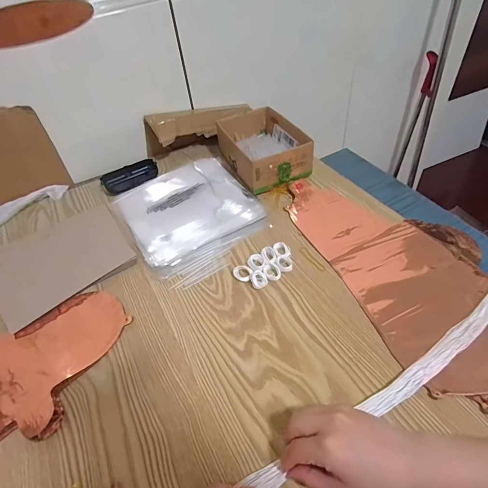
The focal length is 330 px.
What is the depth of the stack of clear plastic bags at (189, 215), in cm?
58.0
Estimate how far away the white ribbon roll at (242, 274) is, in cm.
47.8
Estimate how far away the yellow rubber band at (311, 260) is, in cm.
49.0
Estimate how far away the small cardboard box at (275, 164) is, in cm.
65.6
